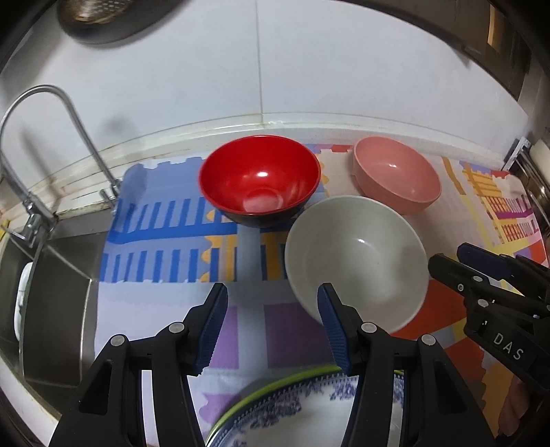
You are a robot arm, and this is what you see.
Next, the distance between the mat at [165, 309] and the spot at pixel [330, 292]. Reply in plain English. Measured point to point, the mat at [165, 309] and the spot at pixel [330, 292] are 16.3 cm apart.
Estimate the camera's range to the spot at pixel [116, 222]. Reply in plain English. Relative to the camera, the spot at pixel [116, 222] sits at a depth of 22.3 cm.
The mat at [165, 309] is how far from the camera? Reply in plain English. The range from the camera to the mat at [165, 309] is 18.0 cm.
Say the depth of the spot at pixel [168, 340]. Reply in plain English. In camera coordinates, the spot at pixel [168, 340] has a depth of 6.5 cm.
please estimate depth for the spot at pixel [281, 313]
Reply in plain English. The camera sees the spot at pixel [281, 313] at a depth of 18.0 cm.
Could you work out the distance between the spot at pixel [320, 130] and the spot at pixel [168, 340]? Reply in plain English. Measured in 3D, the distance from the spot at pixel [320, 130] to the spot at pixel [168, 340] is 30.9 cm.
